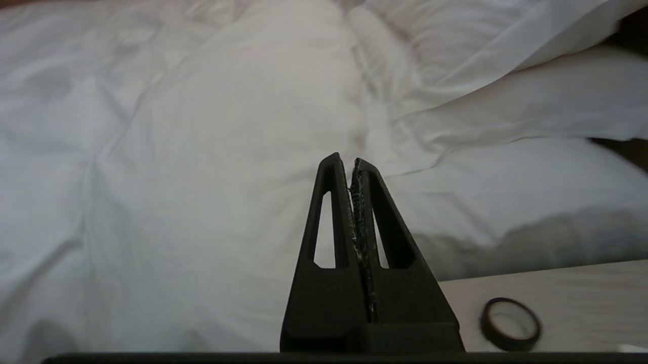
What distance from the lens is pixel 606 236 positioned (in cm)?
43.4

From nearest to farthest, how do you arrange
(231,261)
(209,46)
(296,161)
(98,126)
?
(231,261) → (296,161) → (98,126) → (209,46)

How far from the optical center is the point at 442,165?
1.495ft

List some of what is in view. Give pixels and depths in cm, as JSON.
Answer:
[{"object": "bare sheet", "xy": [506, 192], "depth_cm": 43.6}, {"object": "black tape roll", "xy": [509, 324], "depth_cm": 34.8}]

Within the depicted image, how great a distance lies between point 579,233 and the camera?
0.431m

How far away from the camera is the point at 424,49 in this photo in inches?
19.45

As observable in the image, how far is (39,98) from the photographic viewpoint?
21.35 inches

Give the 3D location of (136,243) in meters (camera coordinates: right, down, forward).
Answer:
(-0.191, 0.061, 0.332)

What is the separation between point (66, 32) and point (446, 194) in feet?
4.093

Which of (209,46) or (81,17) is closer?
(209,46)

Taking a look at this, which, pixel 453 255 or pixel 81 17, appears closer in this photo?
pixel 453 255

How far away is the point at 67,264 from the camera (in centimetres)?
35.0

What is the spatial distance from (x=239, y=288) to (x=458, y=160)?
335 millimetres

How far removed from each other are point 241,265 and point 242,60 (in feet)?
0.997

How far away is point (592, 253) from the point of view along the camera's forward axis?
0.440 metres

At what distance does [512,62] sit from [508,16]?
0.191ft

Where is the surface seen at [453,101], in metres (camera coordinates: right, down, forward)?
(0.180, -0.116, 0.458)

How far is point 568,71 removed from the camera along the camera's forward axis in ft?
1.554
